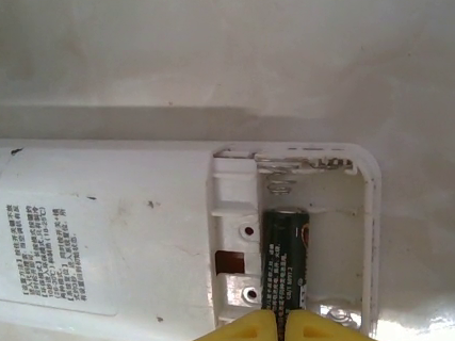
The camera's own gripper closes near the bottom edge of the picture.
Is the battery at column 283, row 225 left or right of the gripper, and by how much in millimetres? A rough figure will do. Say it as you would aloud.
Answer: one millimetre to the right
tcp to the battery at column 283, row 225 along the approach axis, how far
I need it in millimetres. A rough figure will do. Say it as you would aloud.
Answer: eleven millimetres
